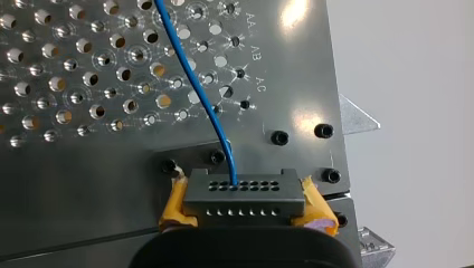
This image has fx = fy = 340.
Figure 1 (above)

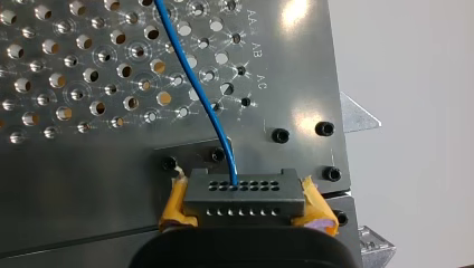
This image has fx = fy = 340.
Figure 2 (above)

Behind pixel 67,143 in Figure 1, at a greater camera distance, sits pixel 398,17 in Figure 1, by 3.7 cm.
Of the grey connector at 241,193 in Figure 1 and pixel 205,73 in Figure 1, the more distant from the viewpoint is pixel 205,73 in Figure 1.
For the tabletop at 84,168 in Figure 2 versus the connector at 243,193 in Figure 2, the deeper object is the tabletop.
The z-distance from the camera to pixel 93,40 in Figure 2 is 20.4 cm.
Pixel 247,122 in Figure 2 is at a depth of 21.6 cm.
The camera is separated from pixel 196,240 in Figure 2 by 8.6 cm.
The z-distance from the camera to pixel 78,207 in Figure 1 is 21.1 cm.
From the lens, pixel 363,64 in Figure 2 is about 24.5 cm away.
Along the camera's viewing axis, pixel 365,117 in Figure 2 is 24.1 cm out.
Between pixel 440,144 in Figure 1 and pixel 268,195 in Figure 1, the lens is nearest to pixel 268,195 in Figure 1.
